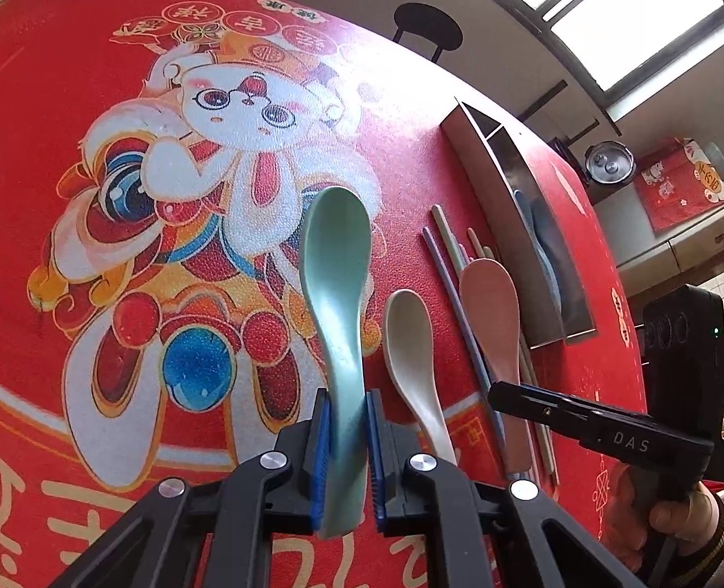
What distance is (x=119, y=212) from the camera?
14.1 centimetres

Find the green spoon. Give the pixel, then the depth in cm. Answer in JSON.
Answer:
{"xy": [336, 277], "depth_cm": 13.6}

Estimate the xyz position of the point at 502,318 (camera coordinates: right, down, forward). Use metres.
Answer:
(0.091, 0.015, 0.201)

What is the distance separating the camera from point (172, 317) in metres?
0.139

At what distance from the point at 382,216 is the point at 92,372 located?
204 mm

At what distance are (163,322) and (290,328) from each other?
6.5cm

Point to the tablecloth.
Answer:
[52,131]

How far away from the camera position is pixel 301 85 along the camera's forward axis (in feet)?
0.840

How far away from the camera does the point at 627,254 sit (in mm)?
1407

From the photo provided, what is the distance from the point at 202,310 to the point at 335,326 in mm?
71

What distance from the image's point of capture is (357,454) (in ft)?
0.355

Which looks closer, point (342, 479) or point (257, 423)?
point (342, 479)

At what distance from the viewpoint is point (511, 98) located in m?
1.198

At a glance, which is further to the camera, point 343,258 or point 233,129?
point 233,129

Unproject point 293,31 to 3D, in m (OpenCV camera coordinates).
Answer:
(-0.077, -0.316, 0.300)

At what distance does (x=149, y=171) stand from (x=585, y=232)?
645mm

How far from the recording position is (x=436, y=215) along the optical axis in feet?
0.860

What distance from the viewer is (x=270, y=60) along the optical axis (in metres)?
0.254

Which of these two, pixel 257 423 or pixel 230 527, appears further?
pixel 257 423
